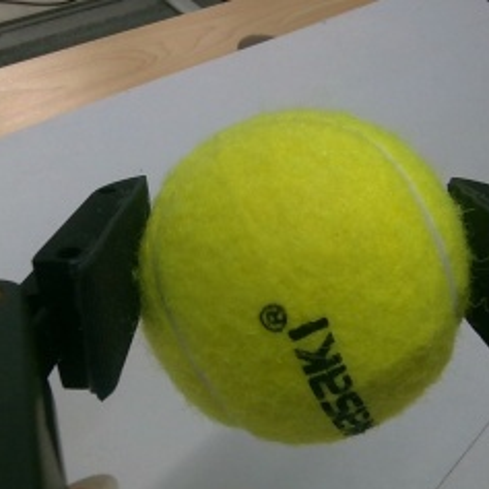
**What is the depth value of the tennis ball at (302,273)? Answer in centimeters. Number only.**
7.6

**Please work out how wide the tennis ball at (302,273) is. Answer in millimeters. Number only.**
66

